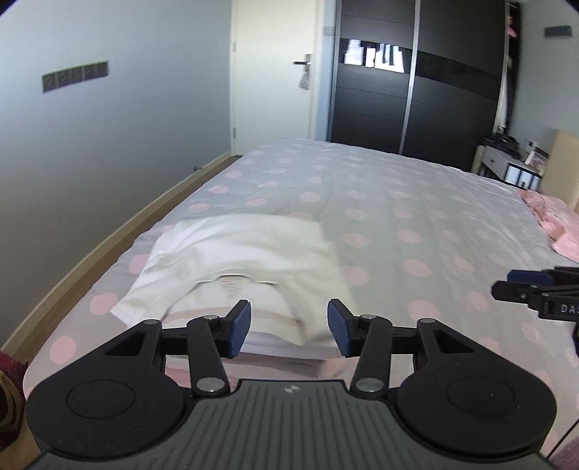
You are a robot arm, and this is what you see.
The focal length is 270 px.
What is the depth value of the bed at (416,231)? Round it. 0.77 metres
please estimate depth for pixel (154,184)
Round it. 1.63 metres
Could you check if pixel (443,182) is closer to the camera than 0.5 metres? Write 1 for yes and 0 for no. 0
How much farther off is pixel (493,82) than pixel (81,342)? Round it. 1.25 metres
